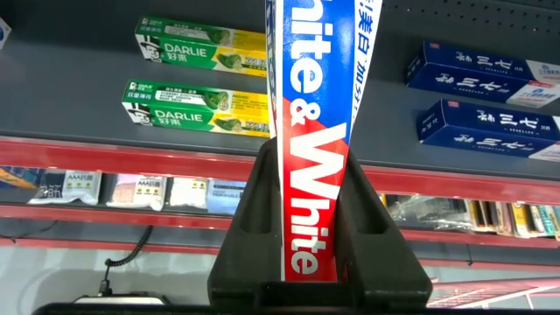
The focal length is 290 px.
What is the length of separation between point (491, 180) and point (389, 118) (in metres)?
0.166

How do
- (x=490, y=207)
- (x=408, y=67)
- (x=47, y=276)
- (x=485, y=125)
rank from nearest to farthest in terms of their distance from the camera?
(x=485, y=125)
(x=408, y=67)
(x=490, y=207)
(x=47, y=276)

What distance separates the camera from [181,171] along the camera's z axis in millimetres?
365

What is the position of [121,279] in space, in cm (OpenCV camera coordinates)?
(-59.8, 44.8, 107.4)

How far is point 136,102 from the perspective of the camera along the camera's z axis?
1.028 feet

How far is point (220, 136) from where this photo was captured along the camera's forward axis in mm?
360

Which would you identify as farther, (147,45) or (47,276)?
(47,276)

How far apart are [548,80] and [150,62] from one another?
0.571 metres

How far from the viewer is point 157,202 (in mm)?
716

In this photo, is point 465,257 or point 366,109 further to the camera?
point 465,257

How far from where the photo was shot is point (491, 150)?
40.0 centimetres

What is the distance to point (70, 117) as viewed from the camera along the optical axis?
0.342m

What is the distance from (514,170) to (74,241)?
1.300 meters

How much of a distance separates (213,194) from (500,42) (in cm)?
67.4

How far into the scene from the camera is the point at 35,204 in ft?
2.230

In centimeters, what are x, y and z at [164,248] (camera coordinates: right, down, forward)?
(-44.5, 34.0, 110.0)

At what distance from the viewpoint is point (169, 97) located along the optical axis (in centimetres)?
32.1

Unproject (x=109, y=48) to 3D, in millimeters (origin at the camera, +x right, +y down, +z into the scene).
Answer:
(-235, -158, 390)

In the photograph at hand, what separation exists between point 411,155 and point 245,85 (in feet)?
0.822

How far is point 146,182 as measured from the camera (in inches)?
28.36

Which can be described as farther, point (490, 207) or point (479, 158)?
point (490, 207)

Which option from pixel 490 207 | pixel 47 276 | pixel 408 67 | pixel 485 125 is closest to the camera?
pixel 485 125

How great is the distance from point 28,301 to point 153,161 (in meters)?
1.139
